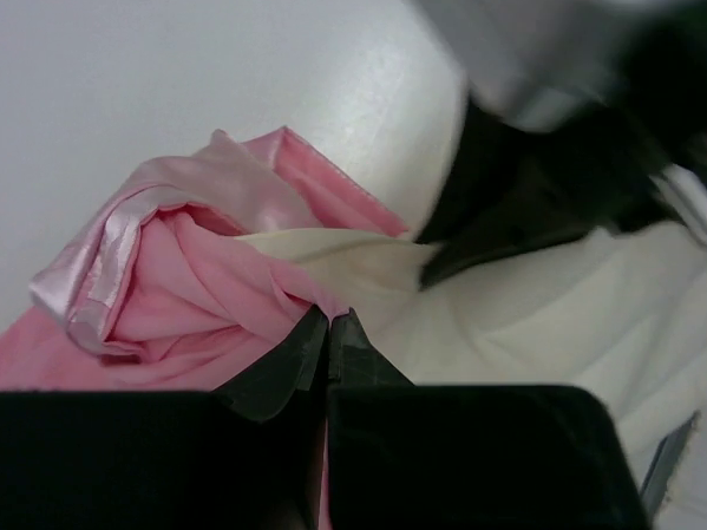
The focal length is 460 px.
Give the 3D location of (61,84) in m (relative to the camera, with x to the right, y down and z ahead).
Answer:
(-0.228, -0.141, 0.349)

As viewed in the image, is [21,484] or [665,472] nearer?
[21,484]

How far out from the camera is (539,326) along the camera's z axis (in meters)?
0.298

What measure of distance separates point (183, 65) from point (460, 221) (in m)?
0.278

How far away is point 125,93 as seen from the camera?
0.352 meters

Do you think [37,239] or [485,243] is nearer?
[485,243]

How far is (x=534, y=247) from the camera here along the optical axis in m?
0.165

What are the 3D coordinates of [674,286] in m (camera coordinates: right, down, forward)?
(0.216, 0.014, 0.308)

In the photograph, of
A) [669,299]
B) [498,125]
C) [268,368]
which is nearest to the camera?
[268,368]

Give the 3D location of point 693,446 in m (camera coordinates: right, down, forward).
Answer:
(0.288, 0.155, 0.389)

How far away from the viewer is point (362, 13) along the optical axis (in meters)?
0.361

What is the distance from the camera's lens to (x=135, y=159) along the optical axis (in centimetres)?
35.4

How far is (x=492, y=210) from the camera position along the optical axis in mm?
169

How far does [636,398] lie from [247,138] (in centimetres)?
34.2

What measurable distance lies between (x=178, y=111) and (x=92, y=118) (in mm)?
67

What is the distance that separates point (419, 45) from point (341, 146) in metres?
0.103

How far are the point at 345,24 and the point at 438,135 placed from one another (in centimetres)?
11.5

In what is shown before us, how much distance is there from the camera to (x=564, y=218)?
14.2 cm

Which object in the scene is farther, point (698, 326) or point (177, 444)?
point (698, 326)

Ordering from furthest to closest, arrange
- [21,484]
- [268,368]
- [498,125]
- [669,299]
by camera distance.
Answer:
[669,299]
[498,125]
[268,368]
[21,484]

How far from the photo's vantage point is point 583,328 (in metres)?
0.303

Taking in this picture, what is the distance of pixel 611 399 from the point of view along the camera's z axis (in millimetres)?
308

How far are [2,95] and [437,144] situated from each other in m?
0.340
